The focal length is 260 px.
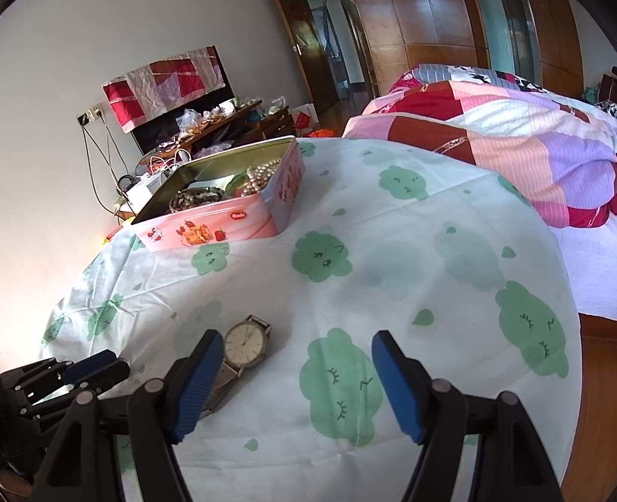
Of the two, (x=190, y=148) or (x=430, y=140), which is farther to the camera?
(x=190, y=148)

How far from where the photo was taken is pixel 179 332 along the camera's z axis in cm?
18.4

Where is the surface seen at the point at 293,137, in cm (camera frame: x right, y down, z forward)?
(-1.8, -14.8, 31.6)

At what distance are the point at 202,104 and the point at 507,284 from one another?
1931 mm

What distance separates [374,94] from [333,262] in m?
3.816

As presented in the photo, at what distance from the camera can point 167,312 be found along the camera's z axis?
0.205 m

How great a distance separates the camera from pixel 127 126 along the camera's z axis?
3.470ft

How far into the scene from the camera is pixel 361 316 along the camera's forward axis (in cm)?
15.6

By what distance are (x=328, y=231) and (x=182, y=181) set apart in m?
0.282

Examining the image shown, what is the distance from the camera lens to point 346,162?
12.39 inches

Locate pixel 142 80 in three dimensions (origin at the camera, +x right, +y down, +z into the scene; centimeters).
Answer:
(-95.6, -104.0, 103.9)

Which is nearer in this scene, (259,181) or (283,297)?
(283,297)

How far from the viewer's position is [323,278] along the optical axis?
189mm

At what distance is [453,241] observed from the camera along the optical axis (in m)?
0.174

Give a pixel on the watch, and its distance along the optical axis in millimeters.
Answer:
[245, 346], 153 millimeters

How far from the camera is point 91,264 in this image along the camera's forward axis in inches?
12.50

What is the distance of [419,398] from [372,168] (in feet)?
0.864

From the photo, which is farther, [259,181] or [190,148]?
[190,148]
